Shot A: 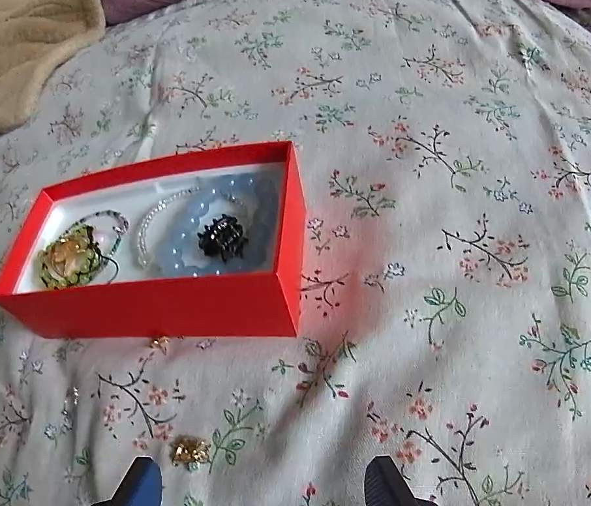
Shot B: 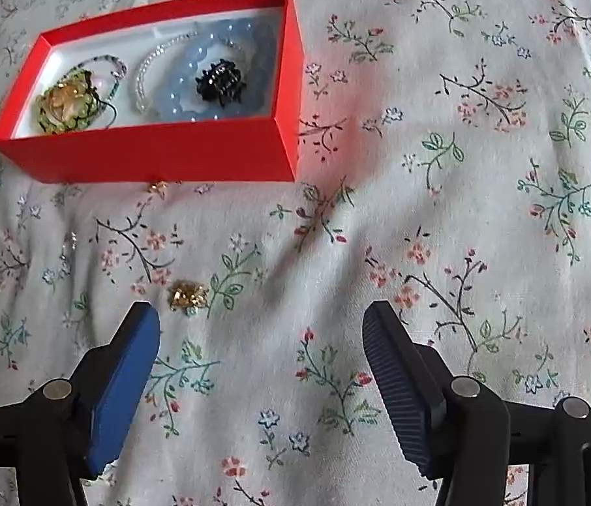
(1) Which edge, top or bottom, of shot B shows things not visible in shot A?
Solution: bottom
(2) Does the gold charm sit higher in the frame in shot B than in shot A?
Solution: yes
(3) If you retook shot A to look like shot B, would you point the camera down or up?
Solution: down
